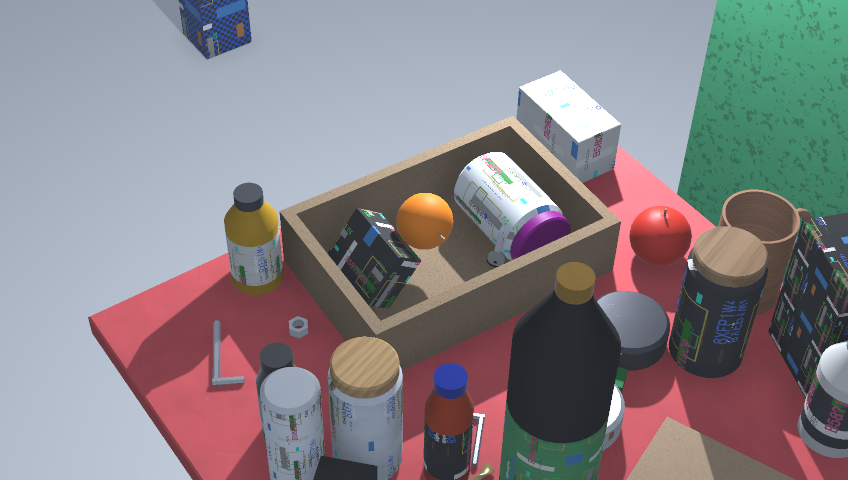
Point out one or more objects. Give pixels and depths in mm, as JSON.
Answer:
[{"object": "can", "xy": [637, 327], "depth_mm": 1338}, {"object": "box", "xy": [569, 125], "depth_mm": 1502}]

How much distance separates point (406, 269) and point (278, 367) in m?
0.225

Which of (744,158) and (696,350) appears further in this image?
(744,158)

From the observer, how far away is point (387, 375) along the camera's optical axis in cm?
114.7

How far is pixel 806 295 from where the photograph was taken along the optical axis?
1281mm

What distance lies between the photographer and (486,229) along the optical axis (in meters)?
1.426

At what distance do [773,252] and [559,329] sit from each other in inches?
15.62

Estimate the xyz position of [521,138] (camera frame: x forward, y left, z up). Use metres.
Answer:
(1.481, -0.110, 0.114)

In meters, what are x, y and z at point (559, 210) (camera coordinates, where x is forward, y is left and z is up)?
(1.416, -0.145, 0.032)

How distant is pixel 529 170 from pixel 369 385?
0.441m

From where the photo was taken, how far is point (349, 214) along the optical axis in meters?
1.437

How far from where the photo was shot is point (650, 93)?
3.081m

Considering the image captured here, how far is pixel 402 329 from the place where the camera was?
129.3cm

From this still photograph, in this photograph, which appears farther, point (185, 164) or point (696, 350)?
point (185, 164)

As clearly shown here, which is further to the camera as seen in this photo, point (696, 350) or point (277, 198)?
point (277, 198)

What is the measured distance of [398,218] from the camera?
4.525 ft

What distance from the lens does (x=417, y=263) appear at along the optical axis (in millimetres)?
1370

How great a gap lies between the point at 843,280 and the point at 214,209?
1789 mm
